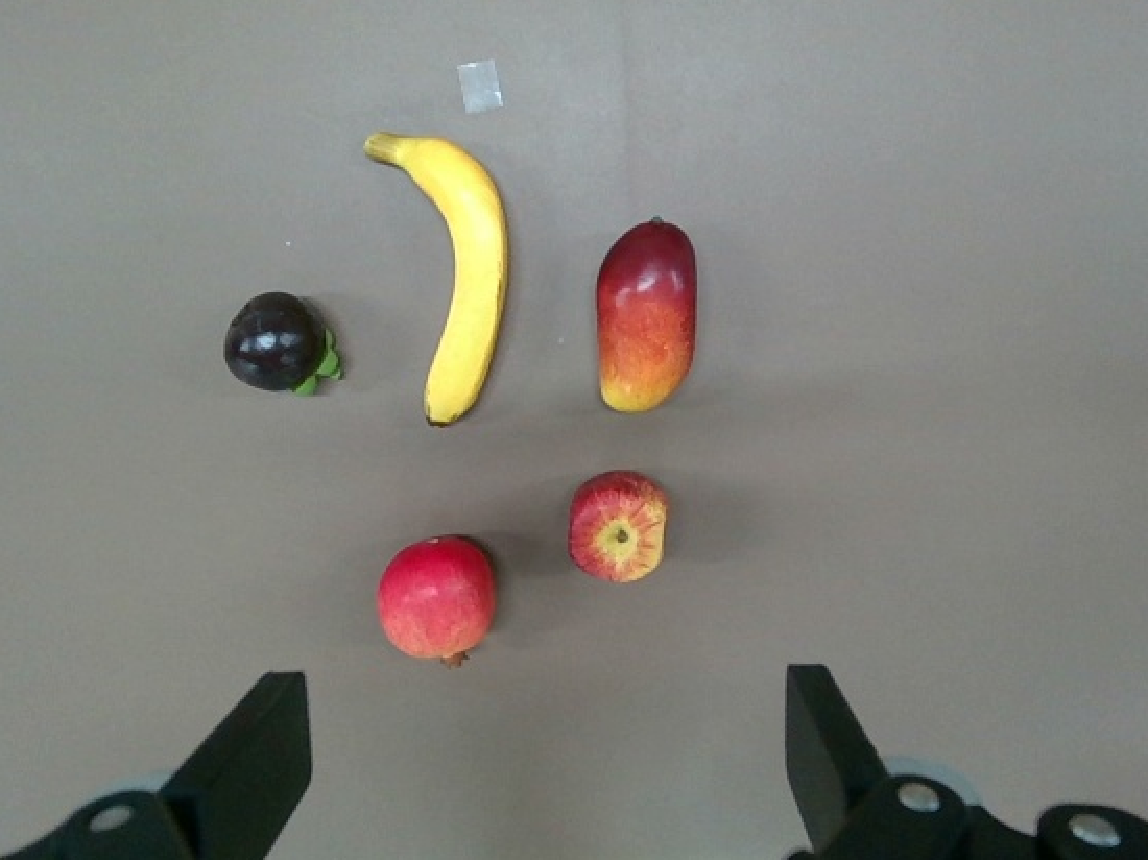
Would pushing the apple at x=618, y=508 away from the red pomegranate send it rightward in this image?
Yes
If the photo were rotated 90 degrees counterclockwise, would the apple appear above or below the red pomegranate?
Above
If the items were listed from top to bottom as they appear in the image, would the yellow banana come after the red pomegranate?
No
